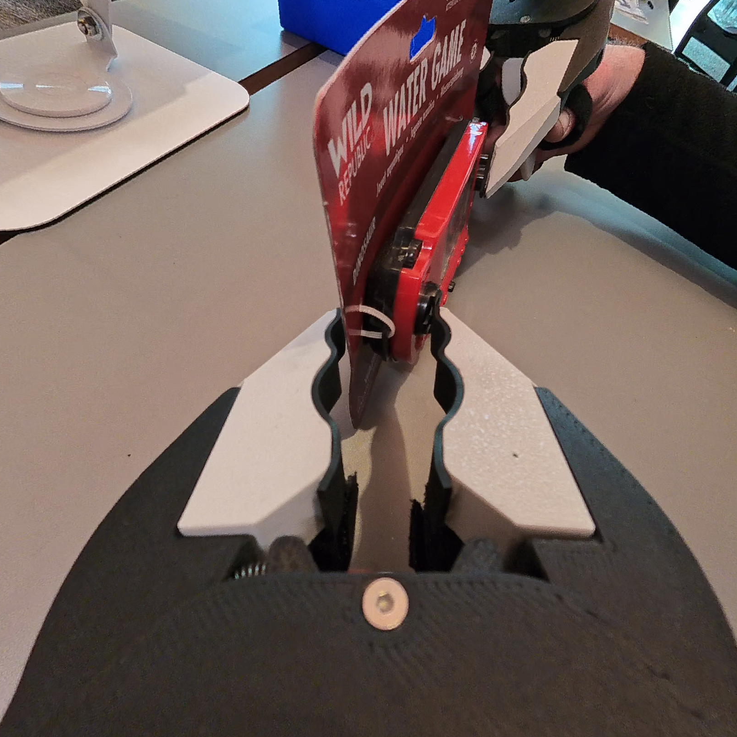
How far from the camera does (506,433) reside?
79 mm

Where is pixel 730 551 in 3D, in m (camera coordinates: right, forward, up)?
(0.193, 0.192, -0.097)

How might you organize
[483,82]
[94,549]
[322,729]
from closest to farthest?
1. [322,729]
2. [94,549]
3. [483,82]

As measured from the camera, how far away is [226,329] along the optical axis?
202mm

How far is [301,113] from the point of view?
1.033 feet

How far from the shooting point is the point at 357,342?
138 millimetres

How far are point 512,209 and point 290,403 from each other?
0.983ft

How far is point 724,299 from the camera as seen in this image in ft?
0.984

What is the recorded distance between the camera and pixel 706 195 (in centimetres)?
27.7

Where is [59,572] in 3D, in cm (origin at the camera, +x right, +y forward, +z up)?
(-11.1, 14.3, -7.3)

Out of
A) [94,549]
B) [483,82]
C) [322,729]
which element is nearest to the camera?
[322,729]

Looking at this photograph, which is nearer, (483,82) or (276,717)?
(276,717)

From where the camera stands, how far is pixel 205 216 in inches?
9.35

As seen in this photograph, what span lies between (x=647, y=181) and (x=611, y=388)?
19.9 cm

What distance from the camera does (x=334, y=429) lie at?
0.084m

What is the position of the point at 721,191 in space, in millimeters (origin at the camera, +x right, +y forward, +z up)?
(282, 271, 142)

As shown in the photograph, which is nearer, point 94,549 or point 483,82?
point 94,549

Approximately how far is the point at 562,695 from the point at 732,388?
1.039 ft

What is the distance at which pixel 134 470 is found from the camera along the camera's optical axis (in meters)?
0.163

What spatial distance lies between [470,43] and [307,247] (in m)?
0.139

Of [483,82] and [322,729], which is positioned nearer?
[322,729]

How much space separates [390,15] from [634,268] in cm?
30.0

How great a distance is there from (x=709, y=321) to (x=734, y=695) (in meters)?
0.341
